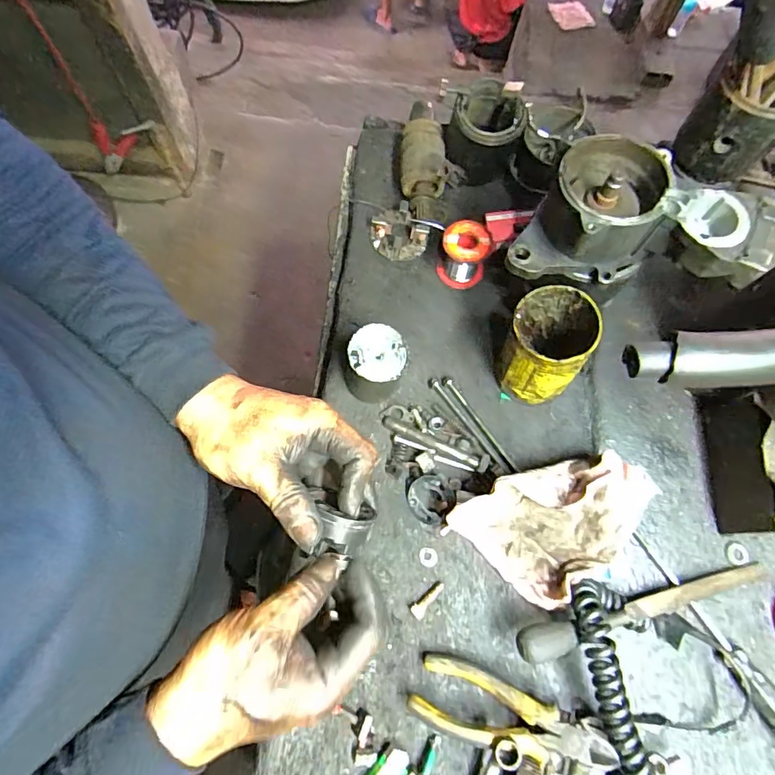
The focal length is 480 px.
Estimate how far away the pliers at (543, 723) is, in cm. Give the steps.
Edges: (423, 666), (617, 755)
True span across the view ≈ 16.9 cm
Apparent span = sqrt((617 - 423)^2 + (755 - 666)^2) = 213 px
Depth = focal length * true span / apparent span = 480 * 16.9 / 213 = 38.1 cm
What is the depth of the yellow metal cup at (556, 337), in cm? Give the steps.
Edges: (571, 286), (531, 404)
True span across the view ≈ 12.0 cm
Apparent span = sqrt((571 - 531)^2 + (404 - 286)^2) = 125 px
Depth = focal length * true span / apparent span = 480 * 12.0 / 125 = 46.1 cm
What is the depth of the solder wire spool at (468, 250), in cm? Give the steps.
Edges: (464, 219), (464, 289)
True span across the view ≈ 7.7 cm
Apparent span = 289 - 219 = 70 px
Depth = focal length * true span / apparent span = 480 * 7.7 / 70 = 52.8 cm
